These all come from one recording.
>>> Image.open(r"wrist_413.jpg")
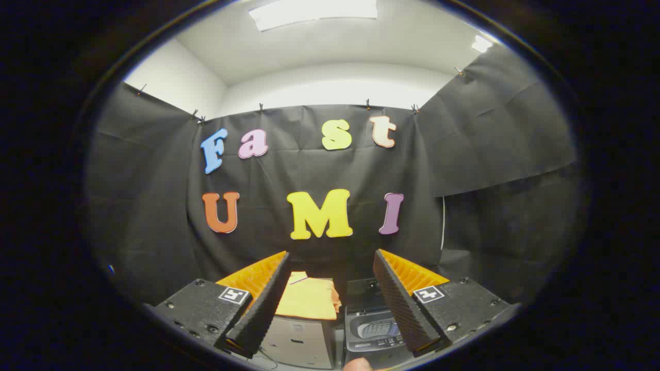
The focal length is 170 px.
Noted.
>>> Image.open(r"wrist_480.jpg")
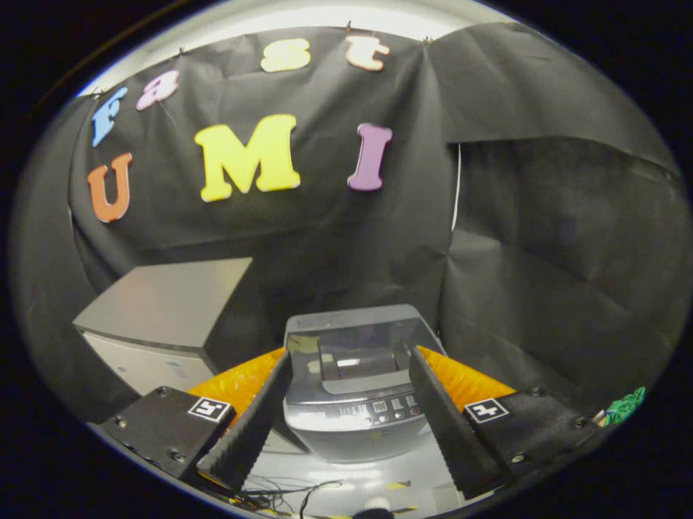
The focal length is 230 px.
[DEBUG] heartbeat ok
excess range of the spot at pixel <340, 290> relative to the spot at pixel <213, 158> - 29 centimetres
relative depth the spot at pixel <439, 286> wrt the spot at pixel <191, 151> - 38 centimetres
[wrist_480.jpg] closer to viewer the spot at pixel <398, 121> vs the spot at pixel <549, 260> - the spot at pixel <549, 260>
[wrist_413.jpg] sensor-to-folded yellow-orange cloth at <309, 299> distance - 39 centimetres
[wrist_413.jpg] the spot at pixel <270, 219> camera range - 87 centimetres
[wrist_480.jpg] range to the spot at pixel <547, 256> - 42 centimetres
